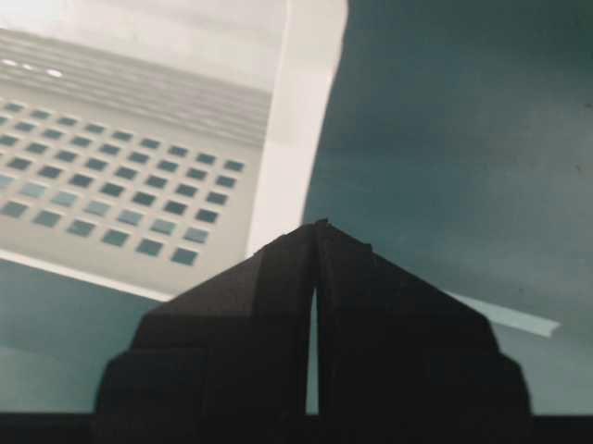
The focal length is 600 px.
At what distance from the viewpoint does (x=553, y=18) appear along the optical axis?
0.27 meters

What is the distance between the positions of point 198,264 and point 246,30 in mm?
124

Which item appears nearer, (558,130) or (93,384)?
(558,130)

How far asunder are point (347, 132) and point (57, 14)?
0.538 feet

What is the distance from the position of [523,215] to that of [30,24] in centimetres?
28.3

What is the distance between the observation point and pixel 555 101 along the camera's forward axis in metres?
0.29

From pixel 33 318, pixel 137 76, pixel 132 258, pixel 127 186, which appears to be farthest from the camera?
pixel 33 318

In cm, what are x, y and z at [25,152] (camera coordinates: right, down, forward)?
(-13.2, -3.9, 29.6)

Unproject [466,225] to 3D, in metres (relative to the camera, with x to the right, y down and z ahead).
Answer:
(0.096, -0.003, 0.334)

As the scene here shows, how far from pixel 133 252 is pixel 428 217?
0.17m

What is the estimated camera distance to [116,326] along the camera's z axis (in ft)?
1.41

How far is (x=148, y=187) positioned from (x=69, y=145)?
5.1cm

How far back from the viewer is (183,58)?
1.032 ft

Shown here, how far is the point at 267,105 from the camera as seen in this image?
320 millimetres

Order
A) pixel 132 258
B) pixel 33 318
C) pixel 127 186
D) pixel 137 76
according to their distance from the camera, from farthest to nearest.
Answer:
pixel 33 318 > pixel 137 76 > pixel 127 186 > pixel 132 258

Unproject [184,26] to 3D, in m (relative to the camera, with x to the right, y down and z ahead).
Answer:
(-0.055, -0.104, 0.305)

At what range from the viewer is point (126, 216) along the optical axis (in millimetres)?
273

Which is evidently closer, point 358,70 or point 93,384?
point 358,70

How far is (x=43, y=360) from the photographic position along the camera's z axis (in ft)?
1.52

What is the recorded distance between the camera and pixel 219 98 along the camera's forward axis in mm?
322

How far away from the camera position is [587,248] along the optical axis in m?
0.33

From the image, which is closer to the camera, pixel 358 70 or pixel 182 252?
pixel 182 252

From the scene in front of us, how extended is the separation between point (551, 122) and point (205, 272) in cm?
18.4
